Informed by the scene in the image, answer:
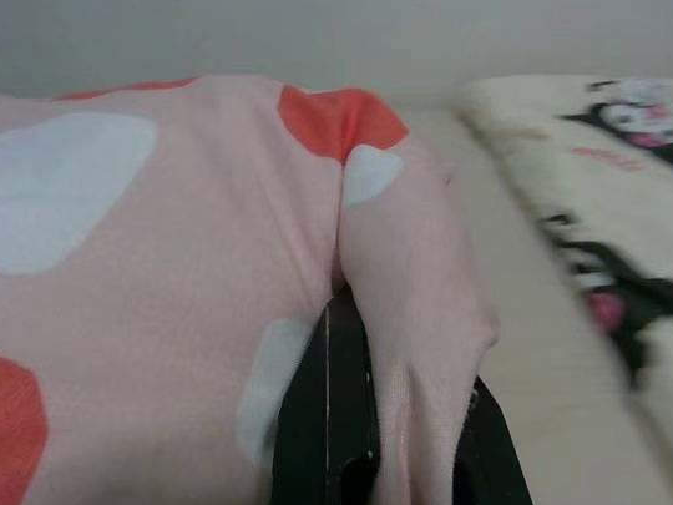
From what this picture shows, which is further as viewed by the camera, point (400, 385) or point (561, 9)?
point (561, 9)

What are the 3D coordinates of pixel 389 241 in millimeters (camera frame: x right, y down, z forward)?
(10, -2, 96)

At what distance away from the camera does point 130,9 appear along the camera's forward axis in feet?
2.700

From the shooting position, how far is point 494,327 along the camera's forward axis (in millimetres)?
82

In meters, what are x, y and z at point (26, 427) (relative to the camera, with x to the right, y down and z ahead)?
(-0.041, 0.023, 0.067)

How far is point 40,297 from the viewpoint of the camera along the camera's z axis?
7.6 centimetres

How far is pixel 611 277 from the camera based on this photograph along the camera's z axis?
51.3 centimetres

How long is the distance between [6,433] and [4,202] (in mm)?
41

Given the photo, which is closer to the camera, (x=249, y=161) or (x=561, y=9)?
(x=249, y=161)

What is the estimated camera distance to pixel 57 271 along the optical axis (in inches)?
3.10

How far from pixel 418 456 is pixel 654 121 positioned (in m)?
0.935

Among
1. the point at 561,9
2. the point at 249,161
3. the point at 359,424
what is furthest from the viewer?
the point at 561,9

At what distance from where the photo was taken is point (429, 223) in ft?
0.320

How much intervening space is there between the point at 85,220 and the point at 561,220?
585 mm

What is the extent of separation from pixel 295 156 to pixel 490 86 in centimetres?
81.7

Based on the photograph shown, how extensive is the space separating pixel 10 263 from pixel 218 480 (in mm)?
46

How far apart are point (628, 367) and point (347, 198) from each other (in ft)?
1.419

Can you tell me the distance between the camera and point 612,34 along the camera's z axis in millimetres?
874

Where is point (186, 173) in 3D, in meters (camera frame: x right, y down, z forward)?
(-0.032, -0.017, 0.105)

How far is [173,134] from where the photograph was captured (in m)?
0.112

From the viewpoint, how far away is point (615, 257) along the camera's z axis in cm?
53.1

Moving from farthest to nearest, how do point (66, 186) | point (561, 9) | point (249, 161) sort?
point (561, 9), point (249, 161), point (66, 186)
